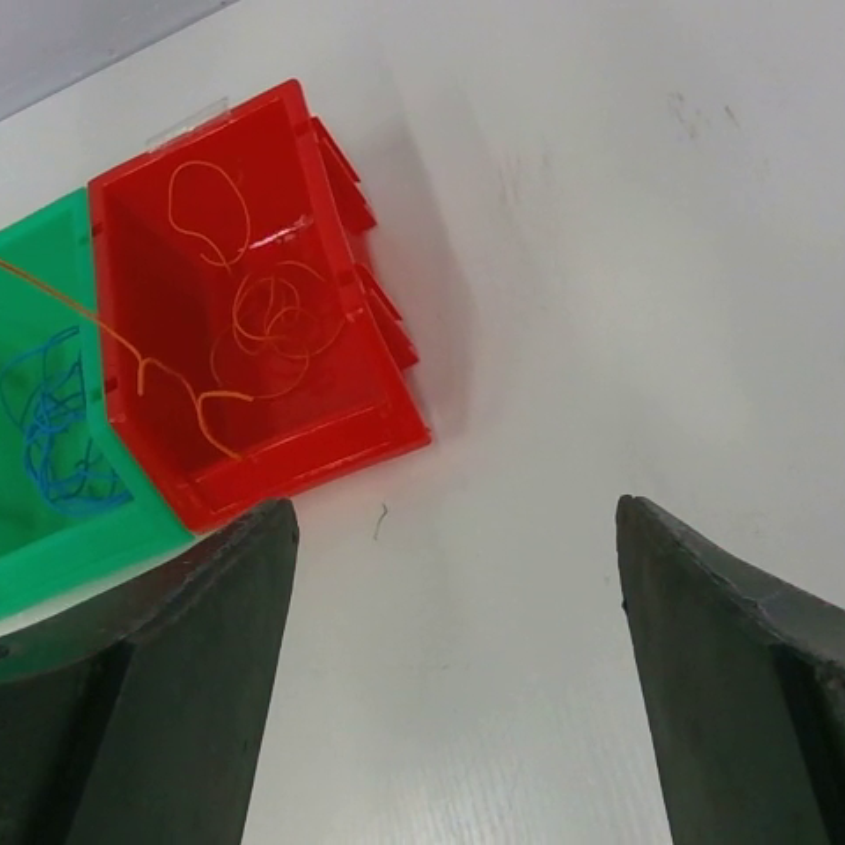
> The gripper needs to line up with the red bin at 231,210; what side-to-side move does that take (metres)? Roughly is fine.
left 0.12 metres
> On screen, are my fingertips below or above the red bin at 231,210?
below
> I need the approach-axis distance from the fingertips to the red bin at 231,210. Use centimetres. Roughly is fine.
26 centimetres
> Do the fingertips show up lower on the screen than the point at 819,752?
no
